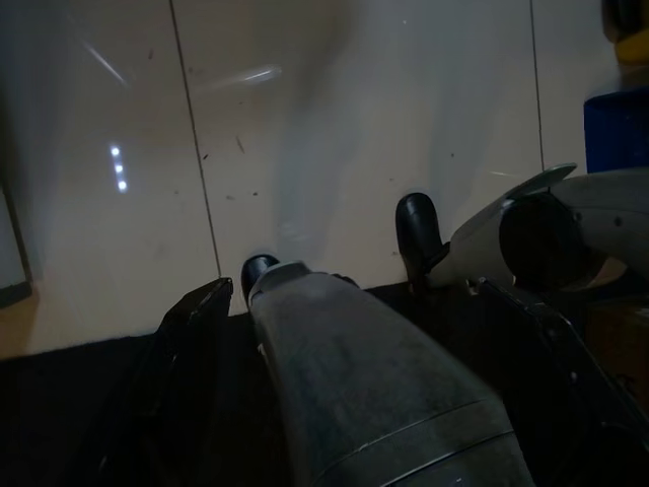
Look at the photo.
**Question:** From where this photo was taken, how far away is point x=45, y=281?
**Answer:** Roughly 20.9 inches.

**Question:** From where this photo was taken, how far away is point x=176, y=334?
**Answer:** Roughly 3.1 inches.

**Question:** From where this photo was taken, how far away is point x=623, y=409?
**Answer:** Roughly 2.6 inches.

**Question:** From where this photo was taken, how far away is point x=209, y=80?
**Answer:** Roughly 21.4 inches.

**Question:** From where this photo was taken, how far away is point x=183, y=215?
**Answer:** Roughly 22.2 inches.

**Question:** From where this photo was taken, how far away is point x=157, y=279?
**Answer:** Roughly 22.3 inches.

